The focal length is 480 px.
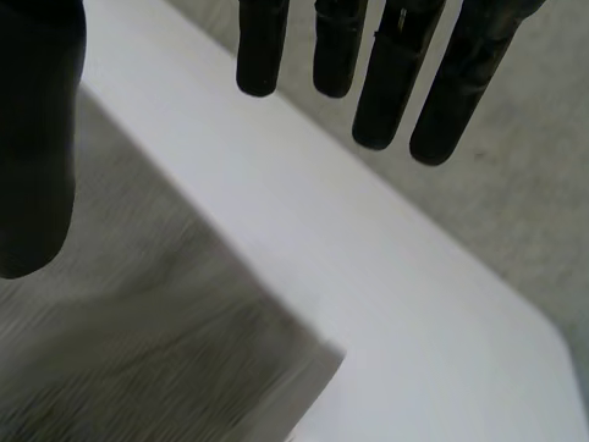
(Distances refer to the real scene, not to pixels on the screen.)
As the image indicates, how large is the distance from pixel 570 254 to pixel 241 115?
44.9 cm

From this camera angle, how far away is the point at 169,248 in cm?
30.5

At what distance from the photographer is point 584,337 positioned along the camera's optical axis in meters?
0.66

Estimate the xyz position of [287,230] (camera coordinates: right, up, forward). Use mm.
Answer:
(-6, -8, 414)

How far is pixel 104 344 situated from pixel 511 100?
1.833 feet

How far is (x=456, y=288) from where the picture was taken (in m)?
0.55

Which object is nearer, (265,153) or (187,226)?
(187,226)

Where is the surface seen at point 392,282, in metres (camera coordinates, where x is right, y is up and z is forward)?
(0.091, -0.058, 0.457)

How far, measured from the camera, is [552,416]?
1.511 feet

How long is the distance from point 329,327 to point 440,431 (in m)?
0.10

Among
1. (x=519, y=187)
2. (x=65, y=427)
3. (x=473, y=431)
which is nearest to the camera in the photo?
(x=65, y=427)

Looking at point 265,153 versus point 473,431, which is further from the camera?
point 265,153

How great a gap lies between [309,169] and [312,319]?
255 millimetres

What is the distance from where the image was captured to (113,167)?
33.2 centimetres

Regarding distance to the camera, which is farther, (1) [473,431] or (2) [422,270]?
(2) [422,270]

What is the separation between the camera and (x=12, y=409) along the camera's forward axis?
179 millimetres

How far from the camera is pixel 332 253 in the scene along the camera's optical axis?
43.1 centimetres

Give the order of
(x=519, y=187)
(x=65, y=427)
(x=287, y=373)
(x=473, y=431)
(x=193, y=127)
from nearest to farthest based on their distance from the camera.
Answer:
(x=65, y=427) → (x=287, y=373) → (x=473, y=431) → (x=193, y=127) → (x=519, y=187)

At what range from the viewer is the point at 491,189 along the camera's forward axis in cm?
64.4

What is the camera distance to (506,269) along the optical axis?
670 mm

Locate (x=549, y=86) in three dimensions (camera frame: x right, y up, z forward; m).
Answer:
(0.297, 0.158, 0.587)

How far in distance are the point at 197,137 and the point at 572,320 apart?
546 mm

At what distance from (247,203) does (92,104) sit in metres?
0.15
